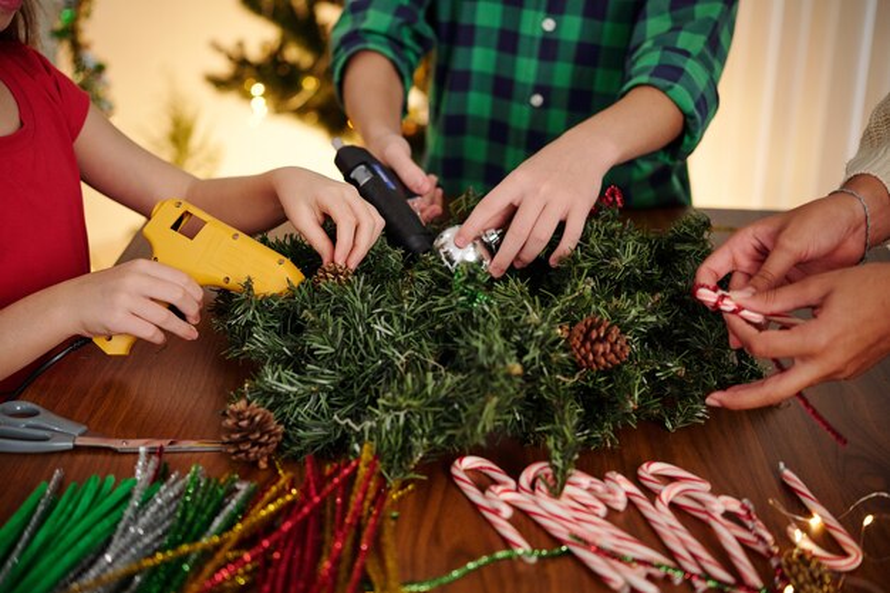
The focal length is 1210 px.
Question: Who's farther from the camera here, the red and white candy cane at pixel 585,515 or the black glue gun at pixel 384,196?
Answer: The black glue gun.

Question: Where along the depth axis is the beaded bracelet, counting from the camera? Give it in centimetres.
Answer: 102.7 centimeters.

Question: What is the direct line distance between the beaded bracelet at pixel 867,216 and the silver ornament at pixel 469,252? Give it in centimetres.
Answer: 34.0 centimeters.

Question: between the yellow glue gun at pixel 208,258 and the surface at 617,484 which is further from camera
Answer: The yellow glue gun at pixel 208,258.

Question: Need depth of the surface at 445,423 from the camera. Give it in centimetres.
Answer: 87.6 centimeters.

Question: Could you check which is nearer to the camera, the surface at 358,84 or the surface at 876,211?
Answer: The surface at 876,211.

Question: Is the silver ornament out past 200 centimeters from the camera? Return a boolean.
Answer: False

